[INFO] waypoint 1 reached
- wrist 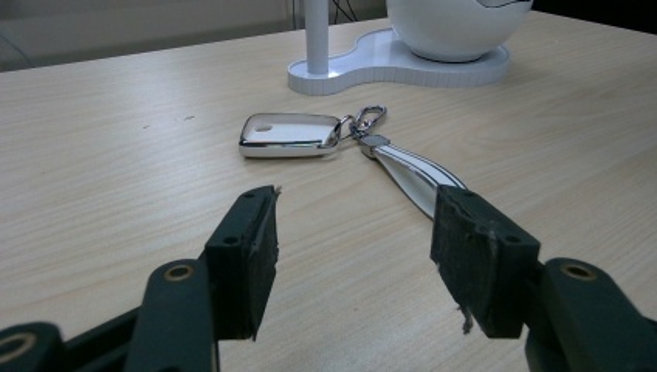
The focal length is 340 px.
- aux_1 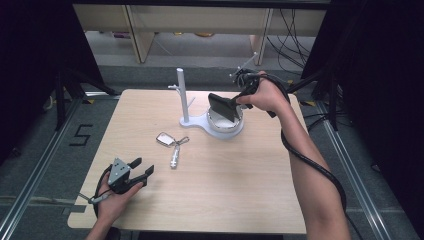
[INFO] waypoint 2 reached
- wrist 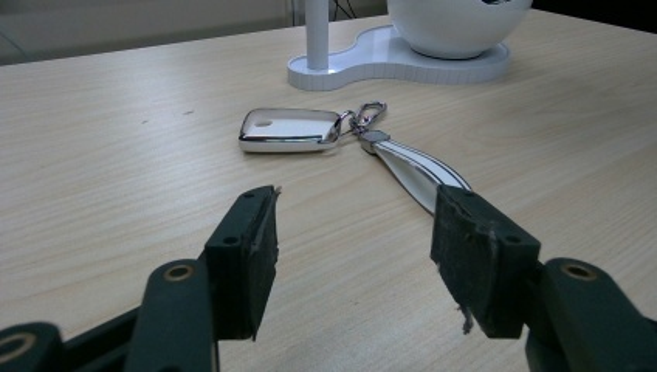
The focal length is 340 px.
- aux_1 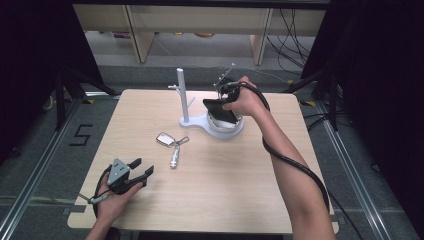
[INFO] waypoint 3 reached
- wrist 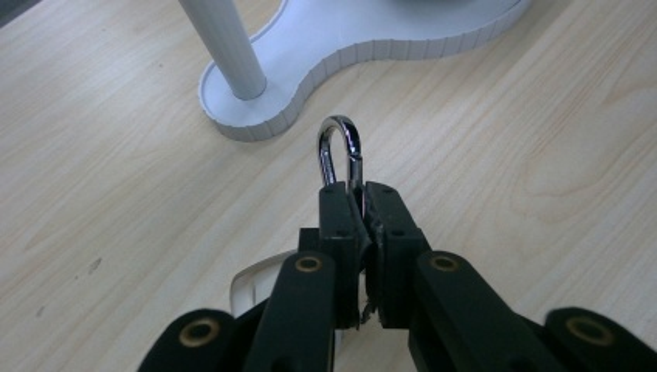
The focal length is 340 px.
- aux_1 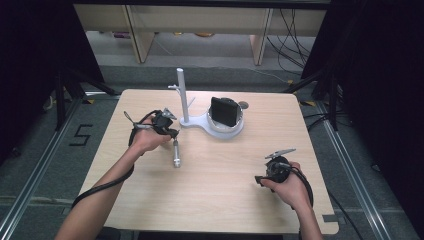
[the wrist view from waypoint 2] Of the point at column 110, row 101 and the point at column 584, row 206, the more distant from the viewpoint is the point at column 110, row 101.
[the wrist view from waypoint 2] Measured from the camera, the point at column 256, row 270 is 76 millimeters away.
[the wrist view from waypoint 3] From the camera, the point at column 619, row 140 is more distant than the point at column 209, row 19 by 27 millimeters.
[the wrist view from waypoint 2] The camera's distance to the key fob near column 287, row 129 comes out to 223 millimeters.
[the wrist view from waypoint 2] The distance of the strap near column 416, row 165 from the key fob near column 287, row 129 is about 88 millimeters.
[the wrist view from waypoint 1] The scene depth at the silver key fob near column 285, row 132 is 226 millimeters.
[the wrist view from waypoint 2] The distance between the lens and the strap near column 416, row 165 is 183 millimeters.
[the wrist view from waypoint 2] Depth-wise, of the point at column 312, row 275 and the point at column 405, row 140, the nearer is the point at column 312, row 275.
